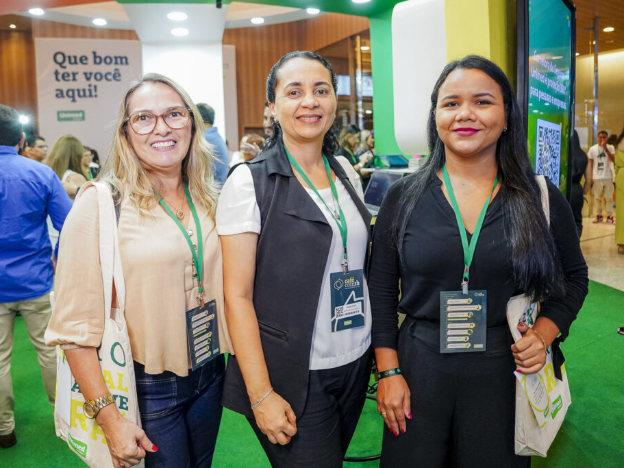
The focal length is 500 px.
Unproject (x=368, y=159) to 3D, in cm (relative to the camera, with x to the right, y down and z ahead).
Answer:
(54, -71, 478)

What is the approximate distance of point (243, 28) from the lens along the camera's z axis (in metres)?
11.1

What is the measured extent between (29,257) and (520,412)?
8.49 feet

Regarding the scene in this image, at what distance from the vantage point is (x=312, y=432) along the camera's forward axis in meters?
1.34

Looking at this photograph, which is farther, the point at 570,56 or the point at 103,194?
the point at 570,56

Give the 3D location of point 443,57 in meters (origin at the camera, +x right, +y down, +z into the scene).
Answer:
(0.70, -0.94, 2.66)

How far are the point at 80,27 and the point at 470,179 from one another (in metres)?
10.8

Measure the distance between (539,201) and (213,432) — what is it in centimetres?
117

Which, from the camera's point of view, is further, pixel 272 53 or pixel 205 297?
pixel 272 53

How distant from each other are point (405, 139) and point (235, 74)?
8.81m

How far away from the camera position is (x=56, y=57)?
9.35 m

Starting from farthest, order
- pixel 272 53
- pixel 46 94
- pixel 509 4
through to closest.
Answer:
pixel 272 53 > pixel 46 94 > pixel 509 4

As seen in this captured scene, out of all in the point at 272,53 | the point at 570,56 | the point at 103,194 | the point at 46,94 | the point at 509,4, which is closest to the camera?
the point at 103,194

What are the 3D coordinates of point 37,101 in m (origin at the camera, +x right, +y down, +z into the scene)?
(-5.71, -2.75, 10.29)

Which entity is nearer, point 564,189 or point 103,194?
point 103,194

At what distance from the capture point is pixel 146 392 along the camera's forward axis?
136 cm

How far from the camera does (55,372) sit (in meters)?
2.97

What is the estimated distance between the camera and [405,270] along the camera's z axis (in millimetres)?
1402

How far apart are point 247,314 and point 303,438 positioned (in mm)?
369

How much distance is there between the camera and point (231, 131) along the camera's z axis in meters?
10.8

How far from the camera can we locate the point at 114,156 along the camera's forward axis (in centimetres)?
143

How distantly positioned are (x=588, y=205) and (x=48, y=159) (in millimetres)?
10286

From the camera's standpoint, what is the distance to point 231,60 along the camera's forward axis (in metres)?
10.6
